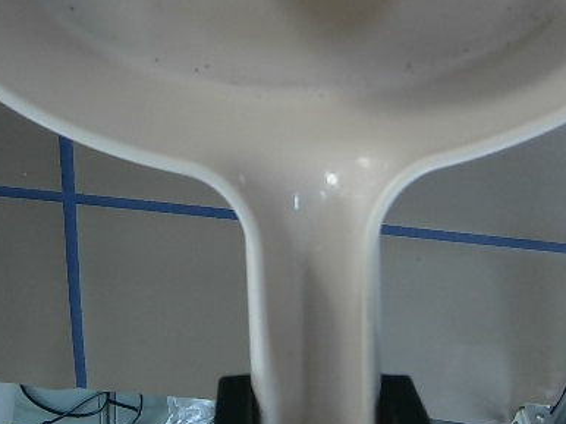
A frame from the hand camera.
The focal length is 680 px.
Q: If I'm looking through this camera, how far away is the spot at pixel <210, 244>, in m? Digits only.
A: 0.562
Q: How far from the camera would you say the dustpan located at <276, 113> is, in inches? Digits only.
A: 7.5
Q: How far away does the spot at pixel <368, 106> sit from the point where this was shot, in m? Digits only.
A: 0.192
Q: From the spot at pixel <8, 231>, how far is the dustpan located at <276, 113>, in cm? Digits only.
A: 42.8
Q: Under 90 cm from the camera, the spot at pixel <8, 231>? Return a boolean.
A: true
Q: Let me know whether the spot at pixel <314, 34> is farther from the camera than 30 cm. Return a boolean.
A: false
